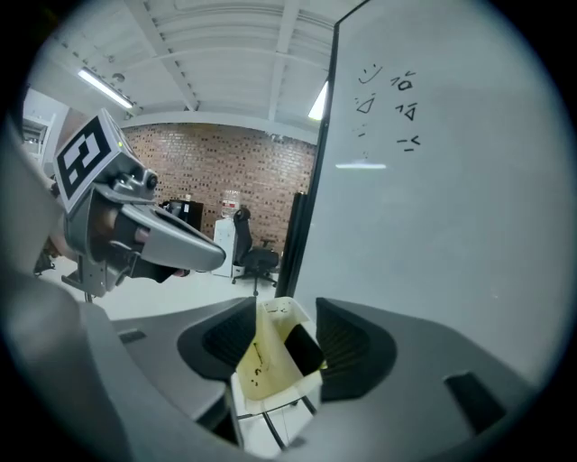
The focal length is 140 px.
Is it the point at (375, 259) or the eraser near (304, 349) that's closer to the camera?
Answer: point at (375, 259)
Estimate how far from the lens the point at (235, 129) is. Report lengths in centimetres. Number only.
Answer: 200.2
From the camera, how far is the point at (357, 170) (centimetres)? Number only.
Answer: 13.3
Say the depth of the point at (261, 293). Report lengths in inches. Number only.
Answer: 68.3
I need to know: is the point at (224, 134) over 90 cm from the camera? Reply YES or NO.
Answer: YES
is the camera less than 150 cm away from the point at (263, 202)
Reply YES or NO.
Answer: NO
